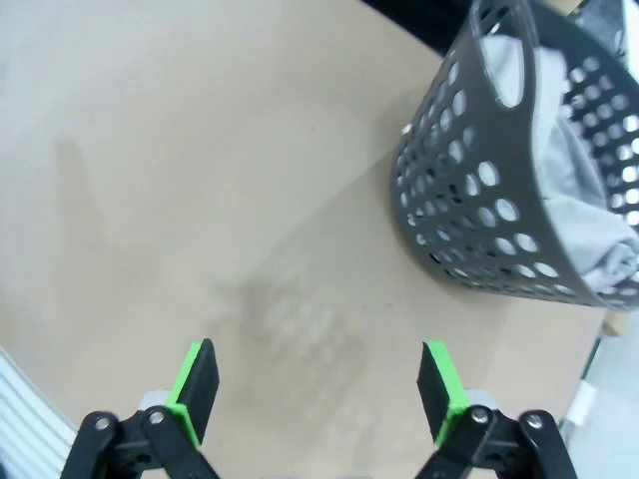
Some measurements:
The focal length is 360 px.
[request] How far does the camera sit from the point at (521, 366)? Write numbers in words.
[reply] three hundred fifty-six millimetres
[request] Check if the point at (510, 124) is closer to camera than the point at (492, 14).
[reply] yes
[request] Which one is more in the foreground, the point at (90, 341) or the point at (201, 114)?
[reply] the point at (90, 341)
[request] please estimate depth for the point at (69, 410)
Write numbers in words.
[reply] two hundred sixty-two millimetres
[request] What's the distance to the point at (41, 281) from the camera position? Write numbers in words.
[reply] two hundred seventy-five millimetres
